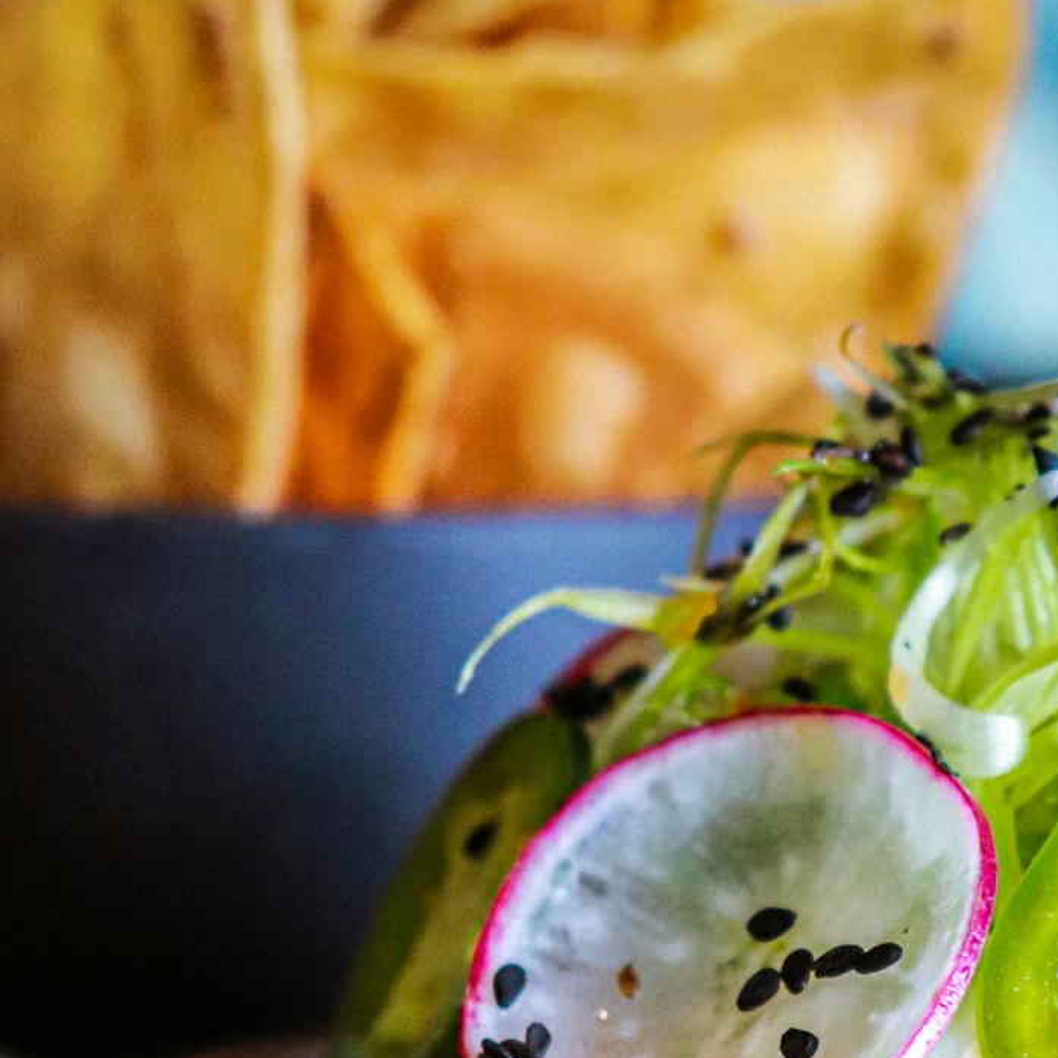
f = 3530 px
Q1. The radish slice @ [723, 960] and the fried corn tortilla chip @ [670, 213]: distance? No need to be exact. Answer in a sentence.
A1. Between the radish slice @ [723, 960] and the fried corn tortilla chip @ [670, 213], the distance is 14 cm.

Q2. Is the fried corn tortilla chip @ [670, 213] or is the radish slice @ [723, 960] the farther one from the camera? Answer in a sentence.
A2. Depth comparison of the fried corn tortilla chip @ [670, 213] and the radish slice @ [723, 960]: the farther is the fried corn tortilla chip.

